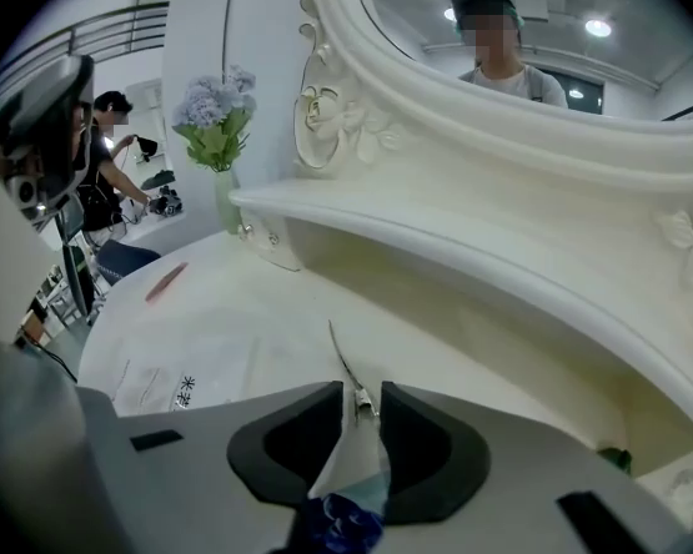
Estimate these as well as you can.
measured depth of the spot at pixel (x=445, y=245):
0.079 metres
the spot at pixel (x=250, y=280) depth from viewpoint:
0.225 metres
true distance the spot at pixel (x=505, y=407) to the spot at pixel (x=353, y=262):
0.215 metres
